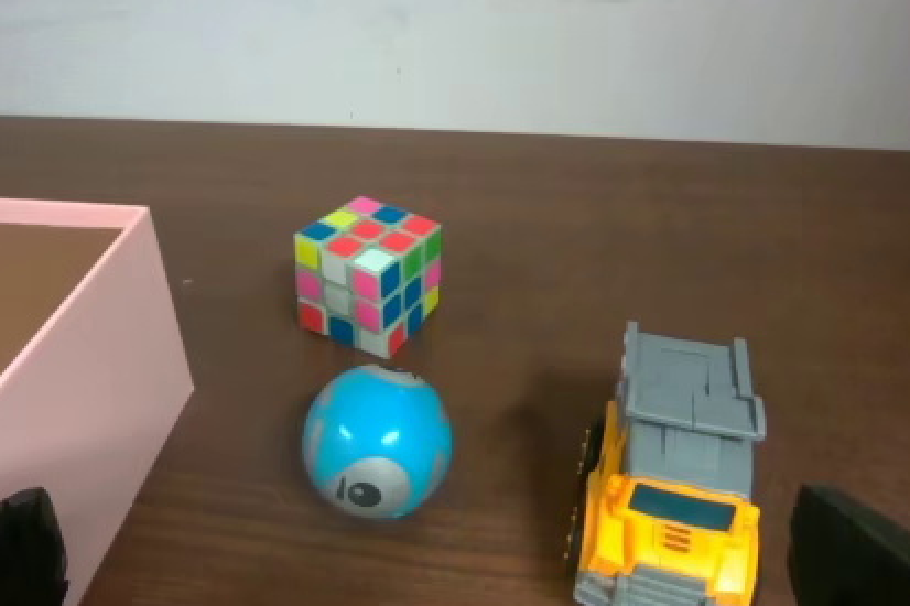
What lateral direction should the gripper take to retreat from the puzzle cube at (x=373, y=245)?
Right.
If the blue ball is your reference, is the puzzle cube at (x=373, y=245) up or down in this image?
Up.
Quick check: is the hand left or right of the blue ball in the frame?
Right.
